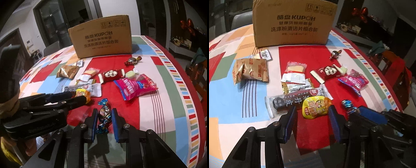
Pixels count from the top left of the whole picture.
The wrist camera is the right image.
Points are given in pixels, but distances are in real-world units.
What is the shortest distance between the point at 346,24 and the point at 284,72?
8.949 feet

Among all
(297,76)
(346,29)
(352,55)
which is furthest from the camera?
(346,29)

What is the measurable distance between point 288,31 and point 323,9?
0.118 meters

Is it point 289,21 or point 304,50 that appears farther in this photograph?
point 304,50

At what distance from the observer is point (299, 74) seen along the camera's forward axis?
0.535 feet

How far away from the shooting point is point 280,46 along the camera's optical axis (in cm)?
24.0

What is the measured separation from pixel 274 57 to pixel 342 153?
0.814 ft

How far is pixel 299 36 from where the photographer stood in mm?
235

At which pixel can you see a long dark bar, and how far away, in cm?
(290, 103), 12.3 cm

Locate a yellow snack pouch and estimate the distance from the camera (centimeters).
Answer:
(315, 107), 12.3 centimeters

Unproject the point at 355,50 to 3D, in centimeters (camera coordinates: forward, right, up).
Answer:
(33.1, 18.4, 14.5)

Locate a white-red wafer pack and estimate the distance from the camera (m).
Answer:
[295, 74], 0.161 m

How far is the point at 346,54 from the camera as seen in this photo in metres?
0.288

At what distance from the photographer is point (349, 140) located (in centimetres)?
5.5

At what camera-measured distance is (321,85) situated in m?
0.159

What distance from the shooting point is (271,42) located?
8.66 inches

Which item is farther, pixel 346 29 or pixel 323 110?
pixel 346 29

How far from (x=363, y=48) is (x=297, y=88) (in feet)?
10.294

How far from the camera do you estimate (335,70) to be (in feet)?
0.598

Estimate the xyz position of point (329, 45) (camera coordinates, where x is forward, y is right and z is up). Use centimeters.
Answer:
(30.0, 6.2, 14.3)

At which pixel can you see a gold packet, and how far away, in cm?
[250,72], 12.8 cm

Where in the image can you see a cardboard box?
(292,21)
